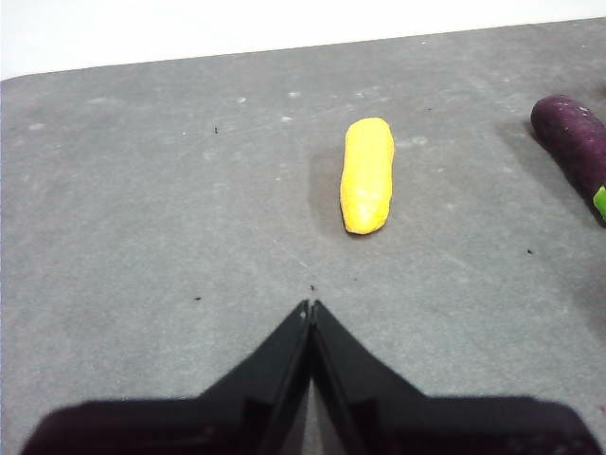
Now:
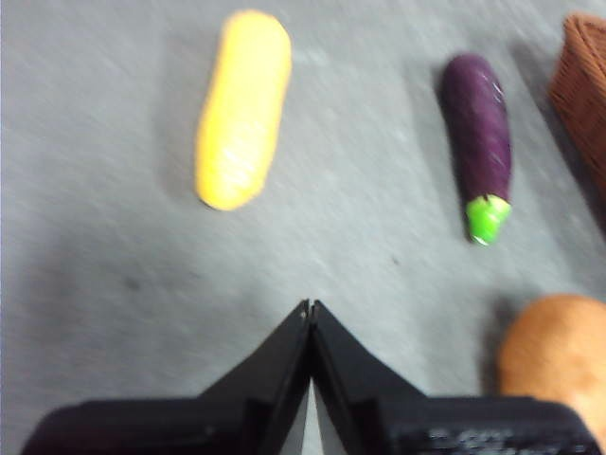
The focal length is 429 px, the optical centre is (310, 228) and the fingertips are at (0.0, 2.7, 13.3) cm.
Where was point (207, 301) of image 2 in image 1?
[368, 294]
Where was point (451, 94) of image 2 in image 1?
[543, 128]
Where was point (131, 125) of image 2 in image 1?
[295, 205]
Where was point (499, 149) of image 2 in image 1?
[599, 145]
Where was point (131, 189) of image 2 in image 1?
[301, 237]
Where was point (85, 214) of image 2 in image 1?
[276, 254]
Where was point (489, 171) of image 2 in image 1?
[597, 164]
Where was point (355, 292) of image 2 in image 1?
[496, 277]
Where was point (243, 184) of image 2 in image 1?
[374, 209]
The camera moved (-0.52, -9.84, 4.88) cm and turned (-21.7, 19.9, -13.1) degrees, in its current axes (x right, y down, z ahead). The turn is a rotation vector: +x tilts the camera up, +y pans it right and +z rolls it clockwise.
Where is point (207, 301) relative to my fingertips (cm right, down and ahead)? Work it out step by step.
In image 1: (368, 294)
Lens distortion: small
Corrected for the turn = (368, 294) rotated by (21.7, -19.9, 13.1) degrees = (219, 123)
Shift in y = 123 − 301 = -178 px
Pixels from centre = 123 − 228 = -105 px
Depth = (focal length × move down − pixels from centre × move ahead) ÷ shift = (429 × (-9.84) − (-105) × 4.88) ÷ (-178) = (-4221.36 − (-512.4)) ÷ (-178) = -3708.96 ÷ (-178) = 20.8 cm
Right of the camera = (x − centre x) × depth ÷ focal length = (207 − 310) × 20.8 ÷ 429 = -5.0 cm
Down from the camera = (y − centre y) × depth ÷ focal length = (301 − 228) × 20.8 ÷ 429 = 3.5 cm
Offset = (right, down, depth) − fingertips = (-5.0, 3.5, 20.8) − (0.0, 2.7, 13.3) = (-5.0, 0.8, 7.5) cm
Between the fingers? no
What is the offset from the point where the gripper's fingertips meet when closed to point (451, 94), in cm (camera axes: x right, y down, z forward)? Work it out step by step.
In image 1: (543, 128)
Lens distortion: small
Corrected for the turn = (543, 128) rotated by (21.7, -19.9, 13.1) degrees = (428, 2)
Shift in y = 2 − 94 = -92 px
Pixels from centre = 2 − 228 = -226 px
Depth = (focal length × move down − pixels from centre × move ahead) ÷ shift = (429 × (-9.84) − (-226) × 4.88) ÷ (-92) = (-4221.36 − (-1102.88)) ÷ (-92) = -3118.48 ÷ (-92) = 33.9 cm
Right of the camera = (x − centre x) × depth ÷ focal length = (451 − 310) × 33.9 ÷ 429 = 11.1 cm
Down from the camera = (y − centre y) × depth ÷ focal length = (94 − 228) × 33.9 ÷ 429 = -10.6 cm
Offset = (right, down, depth) − fingertips = (11.1, -10.6, 33.9) − (0.0, 2.7, 13.3) = (11.1, -13.3, 20.6) cm
Between the fingers? no
